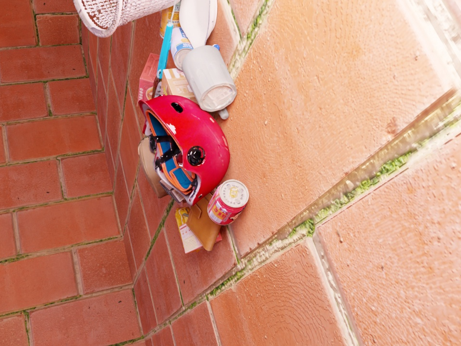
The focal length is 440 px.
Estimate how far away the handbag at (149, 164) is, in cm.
134.1
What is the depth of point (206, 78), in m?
0.838
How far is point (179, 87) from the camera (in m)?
0.964
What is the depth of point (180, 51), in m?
0.986
